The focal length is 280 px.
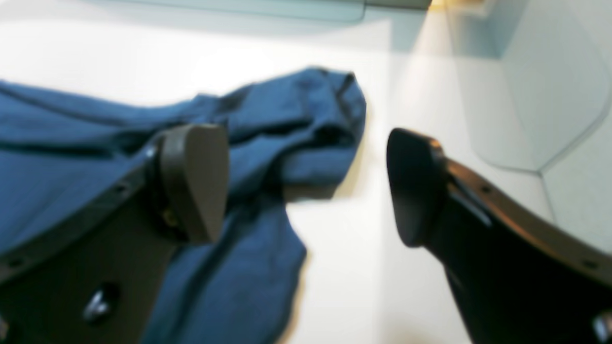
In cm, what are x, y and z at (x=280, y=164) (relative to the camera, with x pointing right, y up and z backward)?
(-2.5, 0.7, -26.7)

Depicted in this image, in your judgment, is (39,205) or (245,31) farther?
(245,31)

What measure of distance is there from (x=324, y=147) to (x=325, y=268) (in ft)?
0.377

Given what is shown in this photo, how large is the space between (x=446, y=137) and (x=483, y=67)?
165mm

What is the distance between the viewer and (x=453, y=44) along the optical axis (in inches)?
16.86

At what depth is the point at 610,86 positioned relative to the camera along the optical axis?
0.217 meters

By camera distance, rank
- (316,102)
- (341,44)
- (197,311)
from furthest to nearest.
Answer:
(341,44), (316,102), (197,311)

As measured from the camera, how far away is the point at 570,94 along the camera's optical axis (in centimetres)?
25.8

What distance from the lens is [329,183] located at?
0.889 ft

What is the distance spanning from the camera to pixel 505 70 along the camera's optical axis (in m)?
0.376

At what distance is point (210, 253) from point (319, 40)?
0.343 metres

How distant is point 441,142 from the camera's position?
1.022 feet

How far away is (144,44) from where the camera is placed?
0.404m

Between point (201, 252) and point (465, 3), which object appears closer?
point (201, 252)

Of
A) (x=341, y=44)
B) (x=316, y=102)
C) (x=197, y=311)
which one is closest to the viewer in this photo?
(x=197, y=311)

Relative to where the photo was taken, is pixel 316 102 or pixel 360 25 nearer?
pixel 316 102

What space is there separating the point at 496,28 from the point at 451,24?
70 millimetres

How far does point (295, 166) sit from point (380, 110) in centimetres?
14.1

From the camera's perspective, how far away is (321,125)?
0.919 ft

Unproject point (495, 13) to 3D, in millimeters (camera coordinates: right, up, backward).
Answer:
(294, 247, -431)

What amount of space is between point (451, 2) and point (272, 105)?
445 mm

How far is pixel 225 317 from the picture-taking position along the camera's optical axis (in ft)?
0.667

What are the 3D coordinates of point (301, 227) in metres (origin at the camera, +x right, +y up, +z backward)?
(-0.004, -0.048, -0.249)
